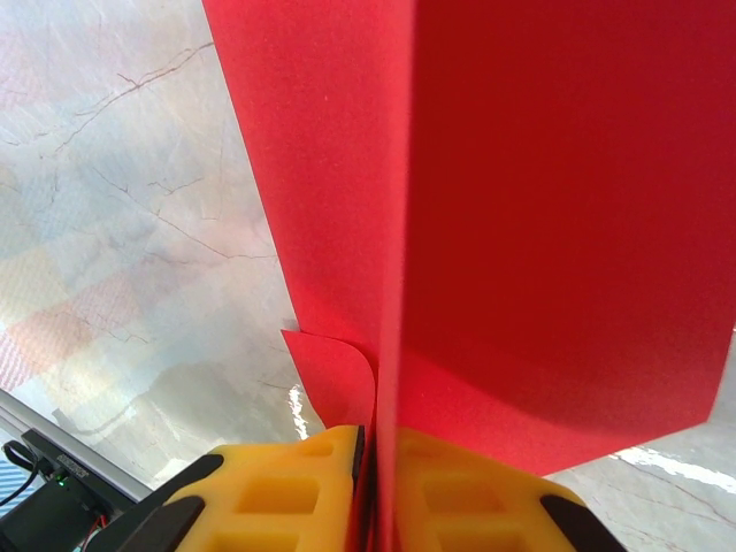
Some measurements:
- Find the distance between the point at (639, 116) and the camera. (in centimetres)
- ~6.1 cm
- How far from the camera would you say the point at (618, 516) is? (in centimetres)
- ~10.2 cm
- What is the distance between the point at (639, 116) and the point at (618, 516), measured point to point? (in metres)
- ~0.089 m
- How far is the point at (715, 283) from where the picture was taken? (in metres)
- ~0.067 m
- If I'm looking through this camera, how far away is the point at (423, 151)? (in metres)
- ~0.077 m
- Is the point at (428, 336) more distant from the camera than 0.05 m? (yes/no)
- yes
